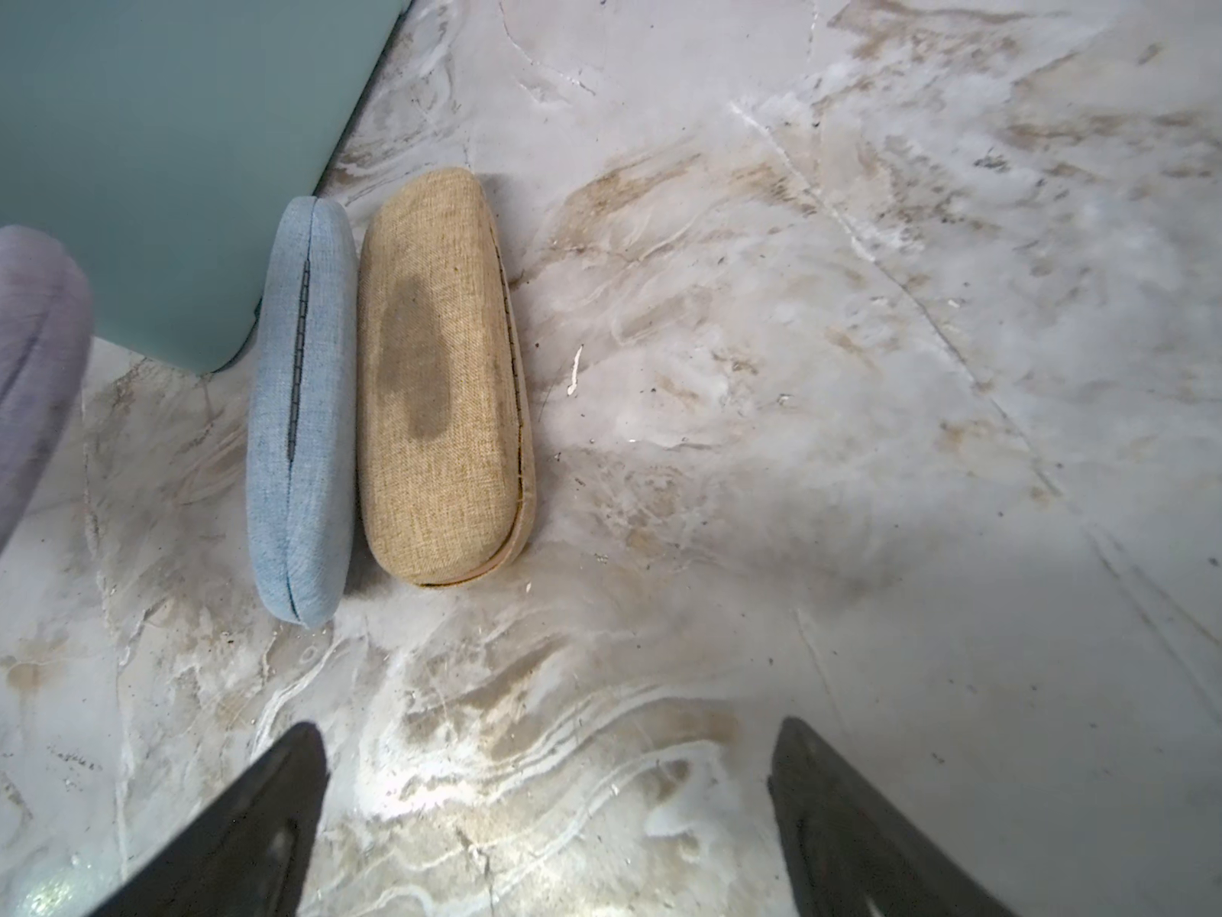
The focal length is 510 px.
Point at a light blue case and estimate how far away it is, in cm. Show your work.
Position in the image: (302, 406)
Edges: (298, 623), (304, 197)
Size in the image = √((304 − 298)² + (623 − 197)²) = 426 px
Real size ≈ 15.1 cm
Distance from the camera = focal length × real size ÷ size in the image = 510 × 15.1 ÷ 426 = 18.1 cm
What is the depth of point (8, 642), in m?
0.283
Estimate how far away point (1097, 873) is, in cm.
11.2
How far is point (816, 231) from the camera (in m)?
0.176
